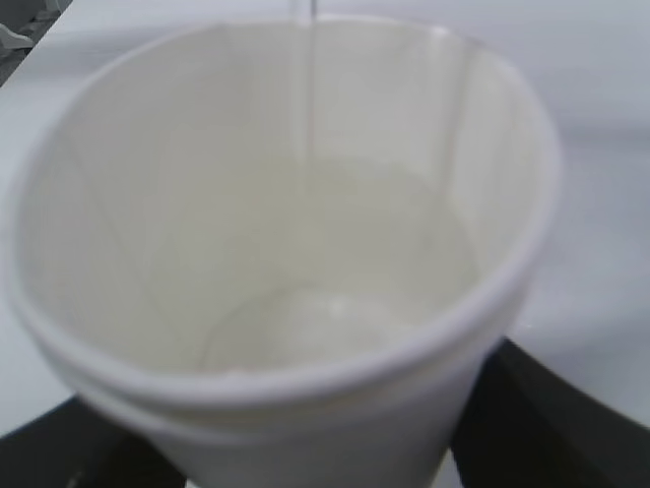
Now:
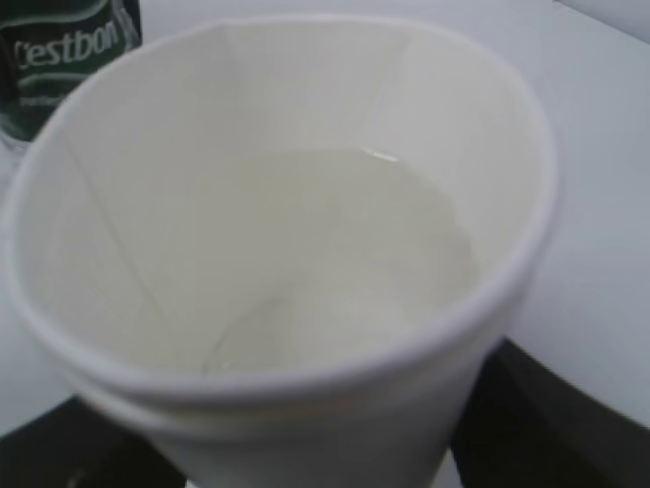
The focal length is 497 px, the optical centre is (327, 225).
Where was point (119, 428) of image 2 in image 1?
on the gripper
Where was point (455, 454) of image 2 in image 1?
on the gripper
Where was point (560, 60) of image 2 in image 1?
out of view
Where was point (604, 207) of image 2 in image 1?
out of view
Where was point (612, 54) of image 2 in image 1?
out of view
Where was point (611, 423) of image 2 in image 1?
on the gripper
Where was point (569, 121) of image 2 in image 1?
out of view
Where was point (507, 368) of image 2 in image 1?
on the gripper
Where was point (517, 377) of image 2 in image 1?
on the gripper
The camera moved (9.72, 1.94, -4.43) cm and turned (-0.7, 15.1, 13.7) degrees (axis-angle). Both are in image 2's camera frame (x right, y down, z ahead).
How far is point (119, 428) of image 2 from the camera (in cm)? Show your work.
Match in image 1: it moves with the camera, so can't triangulate
Estimated depth ≈ 7.1 cm
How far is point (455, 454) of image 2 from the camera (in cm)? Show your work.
Match in image 1: it moves with the camera, so can't triangulate
Estimated depth ≈ 10.5 cm
